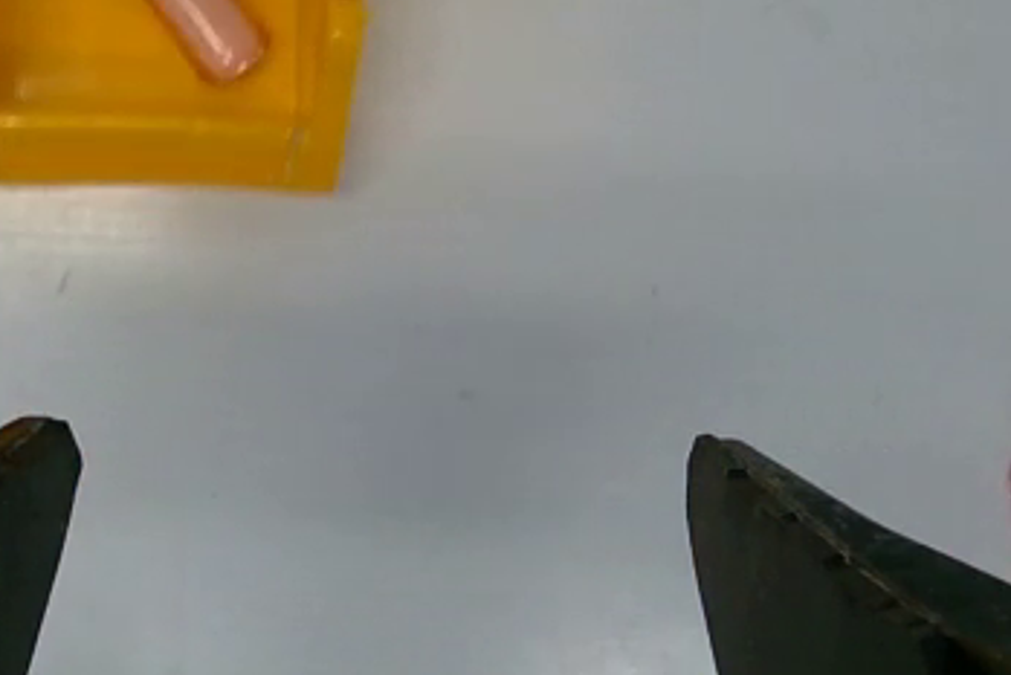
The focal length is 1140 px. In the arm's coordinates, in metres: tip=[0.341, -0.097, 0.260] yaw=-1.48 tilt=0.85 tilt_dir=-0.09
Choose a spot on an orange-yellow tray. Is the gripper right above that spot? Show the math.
Orange-yellow tray: pixel (131, 149)
Going straight down, the gripper lands at: (259, 338)
Error right in the image ≈ -0.041 m
Error up in the image ≈ 0.059 m
Image right, in the arm's axes = (cos(yaw), sin(yaw)) = (cos(-1.48), sin(-1.48)) = (0.091, -0.996)
Image up, in the arm's axes = (-sin(yaw), cos(yaw)) = (0.996, 0.091)
Move = error right * image right + error up * image up = -0.041 * (0.091, -0.996) + 0.059 * (0.996, 0.091) = (0.055, 0.046) m
Target = tip + move = (0.341, -0.097) + (0.055, 0.046) = (0.396, -0.051) m
Distance to move = sqrt(0.055^2 + 0.046^2) = 0.072 m
Lined up (within 0.02 m)? 0.072 >= 0.02, so no
